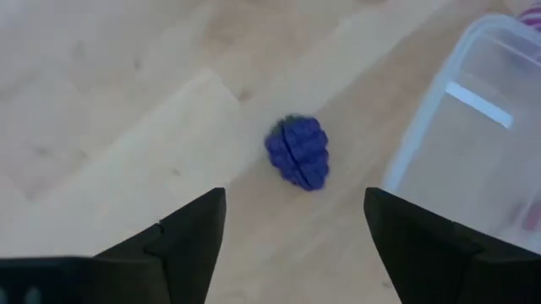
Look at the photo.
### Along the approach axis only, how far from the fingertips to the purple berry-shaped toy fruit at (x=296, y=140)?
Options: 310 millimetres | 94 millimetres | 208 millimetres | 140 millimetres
94 millimetres

